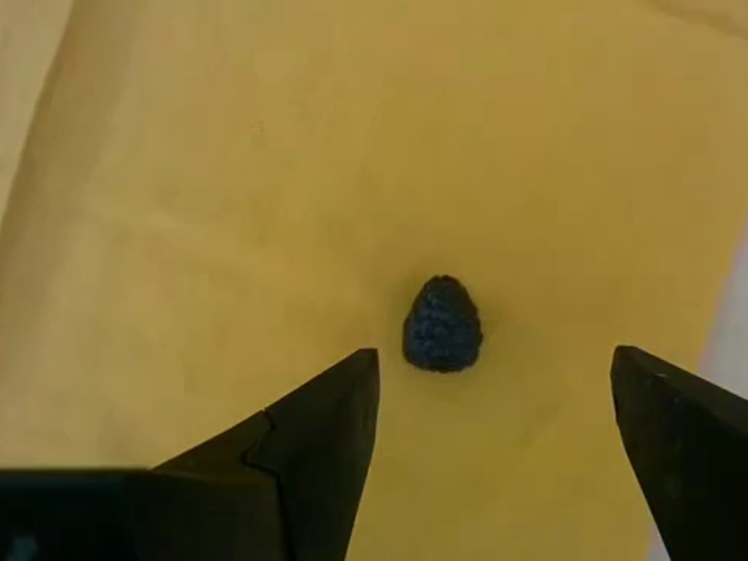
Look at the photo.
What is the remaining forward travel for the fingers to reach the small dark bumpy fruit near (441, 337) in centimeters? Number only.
3.2
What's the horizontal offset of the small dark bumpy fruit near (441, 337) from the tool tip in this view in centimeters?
left 0.9
